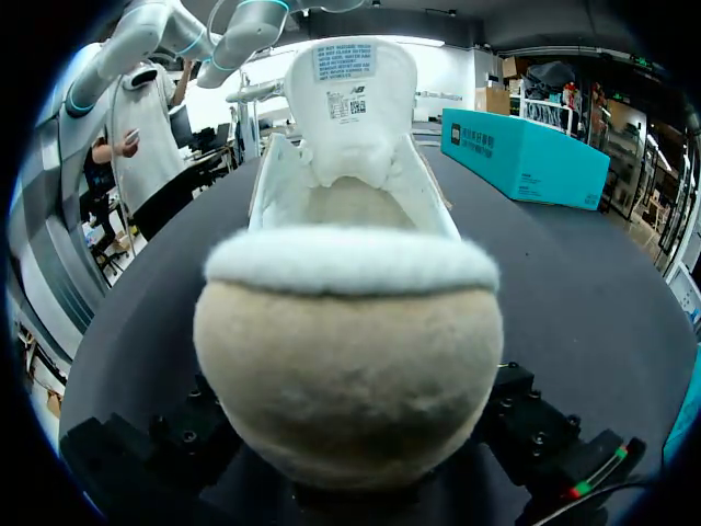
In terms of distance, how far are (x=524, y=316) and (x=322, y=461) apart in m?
0.170

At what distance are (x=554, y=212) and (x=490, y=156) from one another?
0.521ft

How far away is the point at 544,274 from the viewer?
179mm

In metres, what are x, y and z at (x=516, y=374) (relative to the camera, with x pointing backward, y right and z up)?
(-0.063, 0.054, -0.037)

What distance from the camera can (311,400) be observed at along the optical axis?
1.58 inches

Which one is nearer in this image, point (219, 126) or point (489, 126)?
point (489, 126)

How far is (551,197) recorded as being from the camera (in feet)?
1.006

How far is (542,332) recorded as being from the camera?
0.132 metres

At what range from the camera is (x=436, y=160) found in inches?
19.67

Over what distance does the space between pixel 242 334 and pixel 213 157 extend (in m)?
2.000

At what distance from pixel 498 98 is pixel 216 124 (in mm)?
4103

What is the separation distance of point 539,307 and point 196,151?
14.526ft

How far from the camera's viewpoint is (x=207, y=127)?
257.8cm

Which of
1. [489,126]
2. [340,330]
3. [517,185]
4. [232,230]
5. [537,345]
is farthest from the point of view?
[489,126]

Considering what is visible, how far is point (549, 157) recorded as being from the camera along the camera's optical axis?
0.844 ft

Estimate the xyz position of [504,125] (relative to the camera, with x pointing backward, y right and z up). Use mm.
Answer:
(-279, 233, 243)

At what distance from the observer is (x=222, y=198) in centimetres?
39.5

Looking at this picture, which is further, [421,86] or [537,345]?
[421,86]

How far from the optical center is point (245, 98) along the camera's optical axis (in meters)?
1.230

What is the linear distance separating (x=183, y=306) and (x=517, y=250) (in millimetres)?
348

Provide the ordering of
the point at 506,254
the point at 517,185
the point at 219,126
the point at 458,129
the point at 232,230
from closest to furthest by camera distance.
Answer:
the point at 506,254, the point at 232,230, the point at 517,185, the point at 458,129, the point at 219,126

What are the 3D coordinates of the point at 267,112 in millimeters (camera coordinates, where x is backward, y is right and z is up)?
(-3204, -1791, 2884)

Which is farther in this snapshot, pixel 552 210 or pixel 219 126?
pixel 219 126
